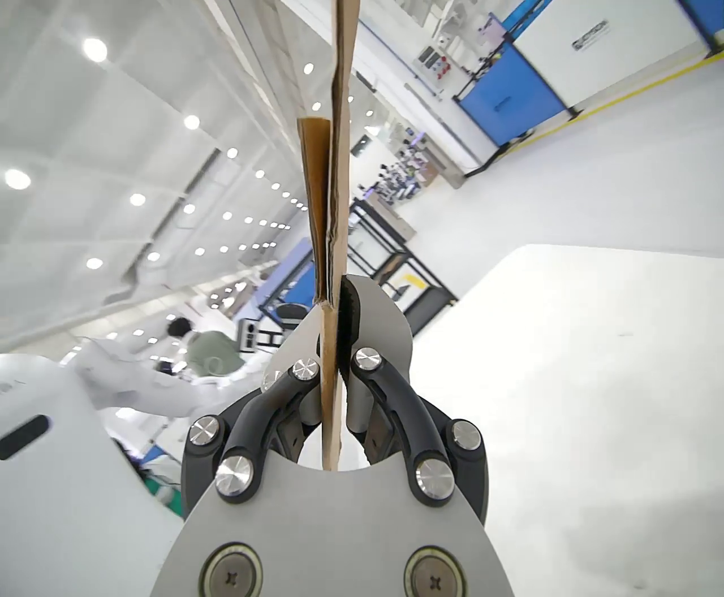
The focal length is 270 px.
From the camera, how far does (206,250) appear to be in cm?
571.4

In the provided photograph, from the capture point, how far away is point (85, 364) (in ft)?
1.504

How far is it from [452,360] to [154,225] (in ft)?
15.637

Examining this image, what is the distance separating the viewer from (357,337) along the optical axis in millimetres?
99

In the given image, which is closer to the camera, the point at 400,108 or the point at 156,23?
the point at 156,23

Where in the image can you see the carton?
(335,170)

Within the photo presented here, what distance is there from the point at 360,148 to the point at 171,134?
11.929 feet

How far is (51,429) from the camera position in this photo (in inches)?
12.84

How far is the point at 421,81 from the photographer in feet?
10.995

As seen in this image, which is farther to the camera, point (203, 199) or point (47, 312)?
point (203, 199)

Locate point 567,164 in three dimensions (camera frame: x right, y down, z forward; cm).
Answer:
(195.6, -116.0, 216.4)

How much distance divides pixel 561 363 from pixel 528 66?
3791 mm

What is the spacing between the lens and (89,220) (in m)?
3.138

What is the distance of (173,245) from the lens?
4700 mm

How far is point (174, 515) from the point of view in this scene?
0.395 metres

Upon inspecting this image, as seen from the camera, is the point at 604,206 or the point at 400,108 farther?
the point at 400,108

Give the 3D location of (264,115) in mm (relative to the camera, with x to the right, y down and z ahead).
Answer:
(-1217, -2938, 4294)

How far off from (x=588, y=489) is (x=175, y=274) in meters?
6.417
